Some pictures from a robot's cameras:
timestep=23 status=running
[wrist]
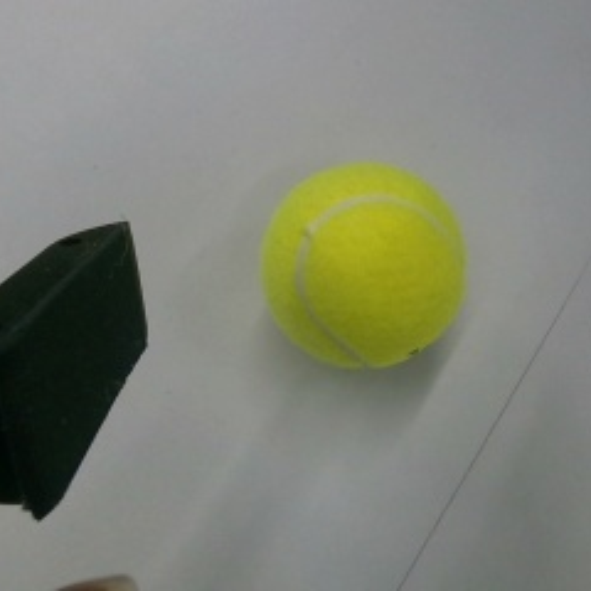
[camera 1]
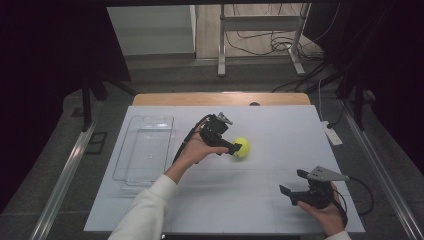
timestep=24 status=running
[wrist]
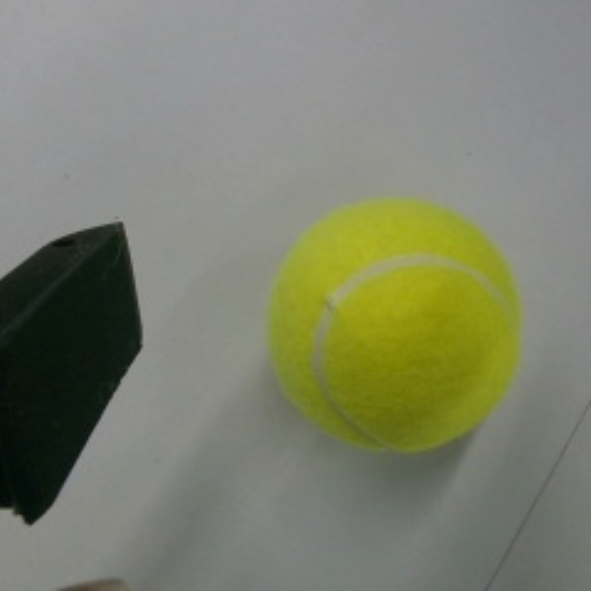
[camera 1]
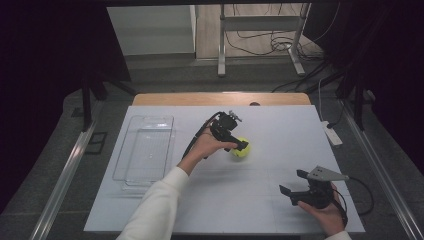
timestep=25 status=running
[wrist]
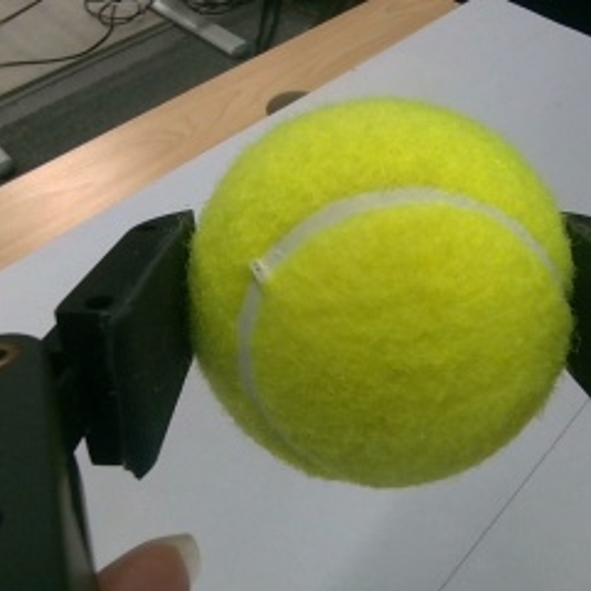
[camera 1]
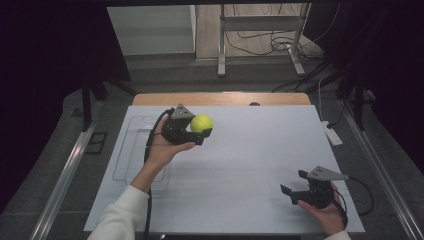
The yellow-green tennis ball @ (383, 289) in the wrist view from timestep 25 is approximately seven centimetres in width.
